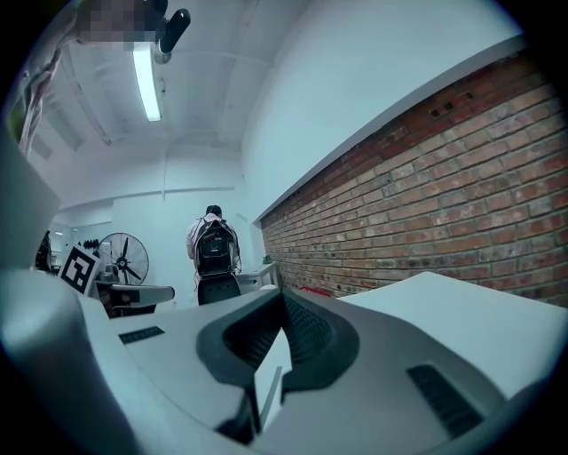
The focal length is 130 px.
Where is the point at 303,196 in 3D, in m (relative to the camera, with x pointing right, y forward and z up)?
(0.173, 1.149, 0.247)

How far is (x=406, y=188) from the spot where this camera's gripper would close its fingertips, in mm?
689

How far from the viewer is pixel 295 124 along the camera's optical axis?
0.89 m

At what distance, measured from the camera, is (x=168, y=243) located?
1.70 m

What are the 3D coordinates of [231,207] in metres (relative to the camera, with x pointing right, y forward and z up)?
(-0.937, 2.270, 0.311)

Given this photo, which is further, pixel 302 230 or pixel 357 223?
pixel 302 230

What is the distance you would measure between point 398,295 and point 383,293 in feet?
0.18

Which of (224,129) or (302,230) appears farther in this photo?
(224,129)

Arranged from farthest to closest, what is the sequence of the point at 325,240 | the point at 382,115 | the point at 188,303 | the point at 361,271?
the point at 188,303 → the point at 325,240 → the point at 361,271 → the point at 382,115

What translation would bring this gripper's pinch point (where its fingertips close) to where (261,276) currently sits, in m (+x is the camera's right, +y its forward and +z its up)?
(-0.227, 1.210, -0.478)

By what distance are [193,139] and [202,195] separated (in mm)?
1212

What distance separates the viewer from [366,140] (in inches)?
23.09

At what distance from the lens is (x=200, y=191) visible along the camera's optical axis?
2078mm

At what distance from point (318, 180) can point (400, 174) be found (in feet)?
1.89

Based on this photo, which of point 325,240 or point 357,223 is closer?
point 357,223

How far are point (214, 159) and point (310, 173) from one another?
2267 mm

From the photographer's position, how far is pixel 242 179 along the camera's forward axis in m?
2.48

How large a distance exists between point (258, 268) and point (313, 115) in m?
1.50

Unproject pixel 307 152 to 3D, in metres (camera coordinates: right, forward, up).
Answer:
(0.156, 0.828, 0.486)

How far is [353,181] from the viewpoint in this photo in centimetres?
71.0

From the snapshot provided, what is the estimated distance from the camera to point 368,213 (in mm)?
650

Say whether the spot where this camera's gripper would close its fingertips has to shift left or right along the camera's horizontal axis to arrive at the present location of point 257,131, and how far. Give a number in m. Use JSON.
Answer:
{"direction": "left", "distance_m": 0.356}

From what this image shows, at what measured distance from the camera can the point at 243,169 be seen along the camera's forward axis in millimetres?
2442

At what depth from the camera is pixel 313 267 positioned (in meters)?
1.12

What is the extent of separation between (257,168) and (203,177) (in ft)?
3.88

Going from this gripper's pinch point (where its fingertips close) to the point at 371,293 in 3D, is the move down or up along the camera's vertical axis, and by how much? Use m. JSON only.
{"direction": "down", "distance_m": 0.201}

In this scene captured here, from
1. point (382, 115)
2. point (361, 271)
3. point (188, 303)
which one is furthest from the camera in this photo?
point (188, 303)
